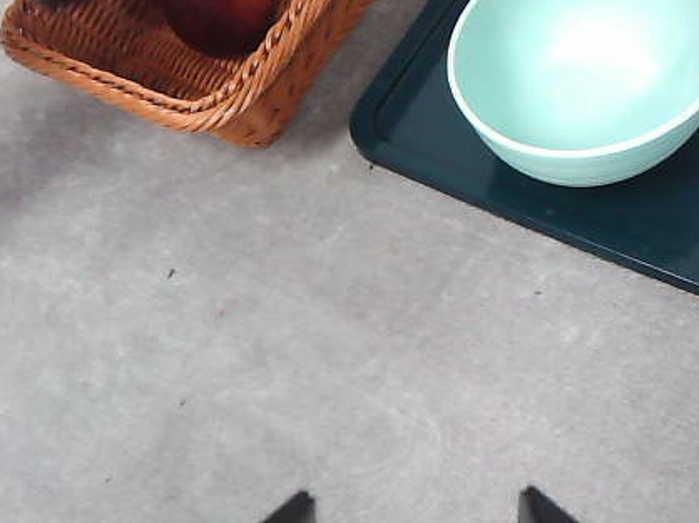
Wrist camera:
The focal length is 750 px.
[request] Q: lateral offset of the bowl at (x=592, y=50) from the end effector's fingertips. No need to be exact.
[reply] 9 cm right
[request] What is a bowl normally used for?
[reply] Holding or serving food
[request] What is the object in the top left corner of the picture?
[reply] It is a brown woven wicker basket.
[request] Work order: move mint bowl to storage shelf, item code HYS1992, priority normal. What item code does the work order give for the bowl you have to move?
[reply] HYS1992
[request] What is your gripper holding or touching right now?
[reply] Nothing
